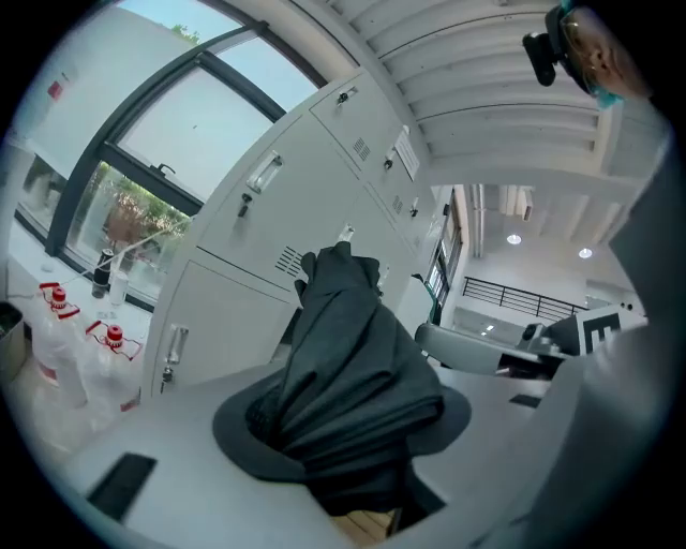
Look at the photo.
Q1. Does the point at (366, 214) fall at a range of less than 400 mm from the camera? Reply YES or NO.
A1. NO

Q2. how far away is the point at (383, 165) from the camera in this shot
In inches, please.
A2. 21.8 in

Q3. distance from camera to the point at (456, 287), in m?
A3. 5.616 m

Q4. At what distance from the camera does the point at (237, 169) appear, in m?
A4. 0.270 m

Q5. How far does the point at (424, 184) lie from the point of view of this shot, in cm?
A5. 81.5 cm

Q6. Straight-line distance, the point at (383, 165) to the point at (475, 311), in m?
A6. 7.259 m

